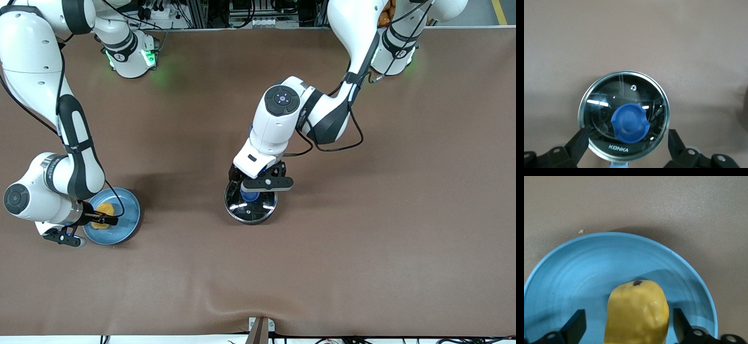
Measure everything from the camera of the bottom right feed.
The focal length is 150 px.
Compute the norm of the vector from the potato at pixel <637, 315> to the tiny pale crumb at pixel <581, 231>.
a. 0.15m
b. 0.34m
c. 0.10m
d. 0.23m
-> c. 0.10m
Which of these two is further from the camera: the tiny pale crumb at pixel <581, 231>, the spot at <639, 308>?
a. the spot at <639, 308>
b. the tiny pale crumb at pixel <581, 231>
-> b. the tiny pale crumb at pixel <581, 231>
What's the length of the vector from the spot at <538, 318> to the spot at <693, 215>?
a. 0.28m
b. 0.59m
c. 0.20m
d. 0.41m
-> c. 0.20m
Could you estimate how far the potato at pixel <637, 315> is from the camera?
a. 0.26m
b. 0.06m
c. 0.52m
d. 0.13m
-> d. 0.13m
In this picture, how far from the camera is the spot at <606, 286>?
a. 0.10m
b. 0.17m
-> b. 0.17m
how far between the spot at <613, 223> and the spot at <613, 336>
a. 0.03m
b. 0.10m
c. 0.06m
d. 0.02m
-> b. 0.10m
